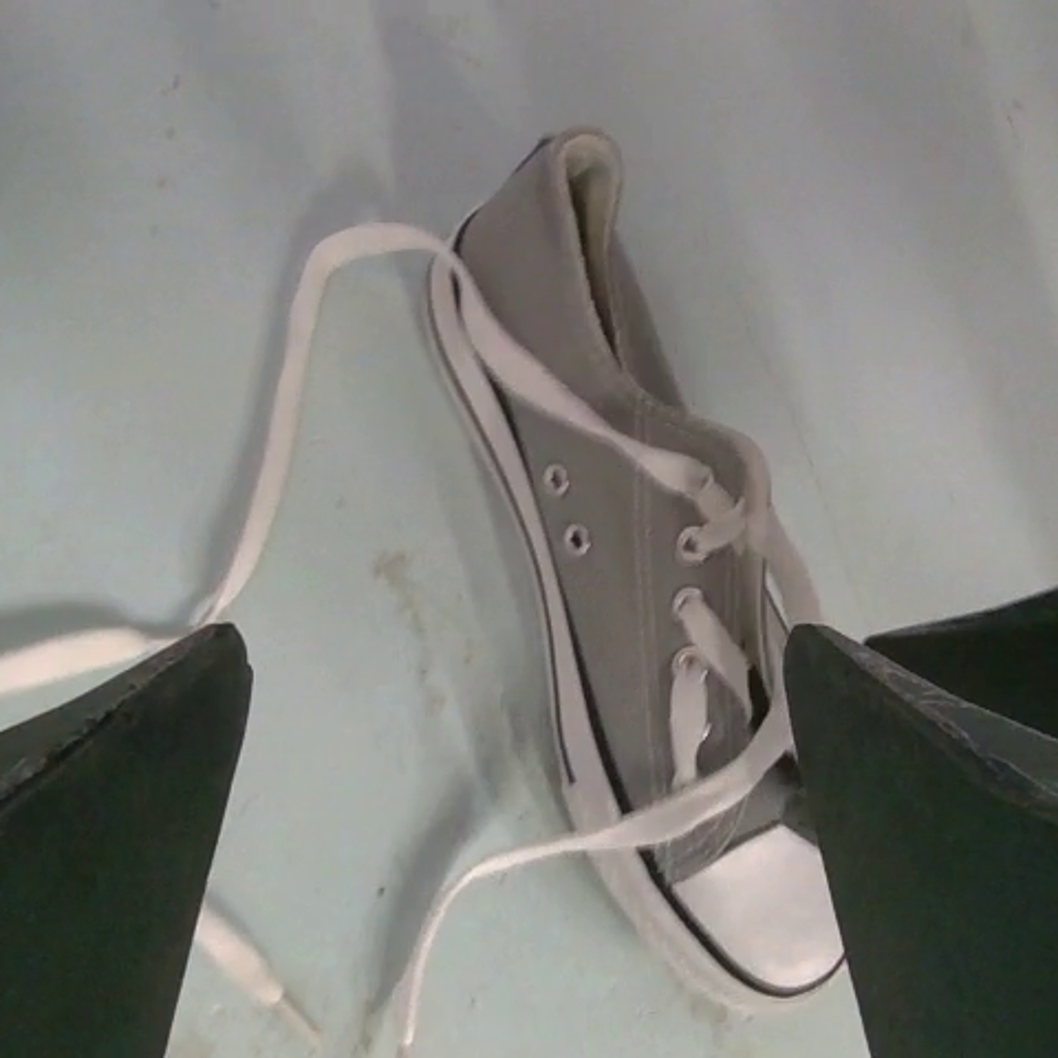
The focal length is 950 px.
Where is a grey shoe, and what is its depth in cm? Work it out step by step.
Position in the image: (649, 563)
Endpoints: (542, 603), (782, 536)
Size in the image = √((782 - 542)² + (603 - 536)²) = 249 px
Actual size ≈ 6.9 cm
Distance = focal length × actual size / size in the image = 950 × 6.9 / 249 = 26.3 cm
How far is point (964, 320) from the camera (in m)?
0.408
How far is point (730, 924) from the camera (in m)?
0.275
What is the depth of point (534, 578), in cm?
29.2
